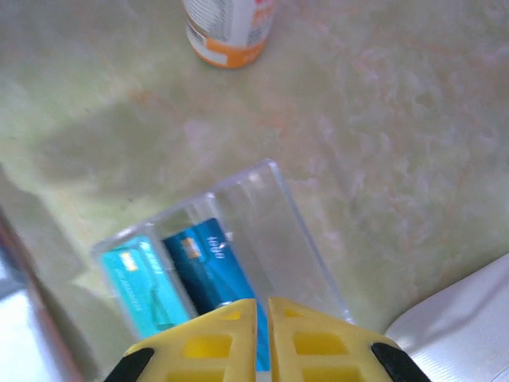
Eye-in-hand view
To get farther from the credit cards near (x=147, y=287), which way should the gripper slide sideways in the camera's view, left or right?
A: left
B: right
Answer: B
Poking the credit cards near (x=147, y=287) so it drifts away from the bottle near (x=231, y=33): left or right side, as the camera sees it?
A: right
B: left
Answer: A
Turning the image 90 degrees counterclockwise, in which half would the white case near (x=469, y=326) land, bottom or top?
A: bottom
B: top
Answer: B
